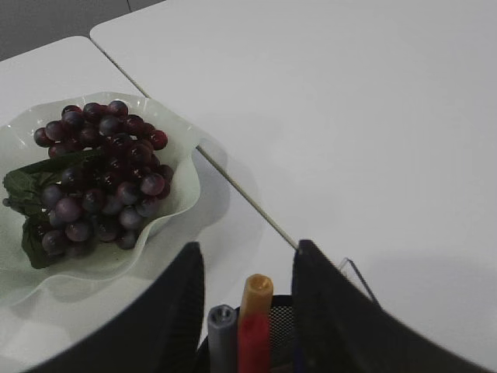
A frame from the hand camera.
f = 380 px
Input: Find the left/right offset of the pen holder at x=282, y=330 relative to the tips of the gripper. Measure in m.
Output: right 0.018 meters
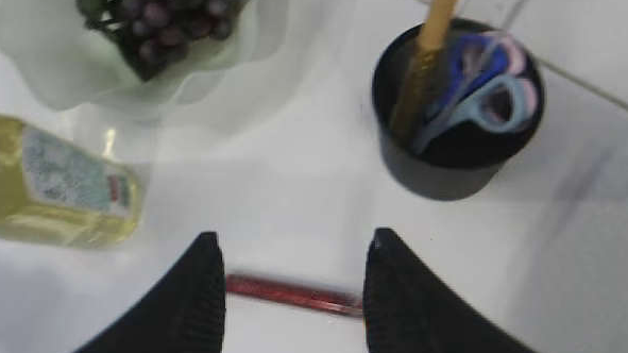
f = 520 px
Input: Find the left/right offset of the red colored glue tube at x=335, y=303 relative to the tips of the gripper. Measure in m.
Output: right 0.030 meters
